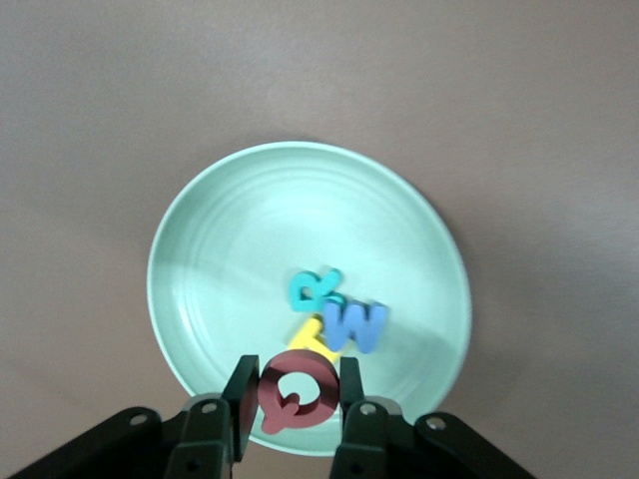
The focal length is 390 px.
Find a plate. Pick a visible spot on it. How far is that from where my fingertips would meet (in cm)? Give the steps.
Where the fingertips would meet: at (298, 390), depth ≈ 16.4 cm
Plate: at (274, 212), depth ≈ 24.3 cm
Forward = object depth − fingertip depth = 24.3 − 16.4 = 7.9 cm
Right of the fingertips ≈ -2.0 cm
Down from the fingertips ≈ -8.2 cm
Distance = √(forward² + right² + down²) = √(7.9² + (-2.0)² + (-8.2)²) = 11.6 cm
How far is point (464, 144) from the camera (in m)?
0.217
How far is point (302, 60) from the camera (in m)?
0.225
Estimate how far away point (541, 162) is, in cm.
21.1
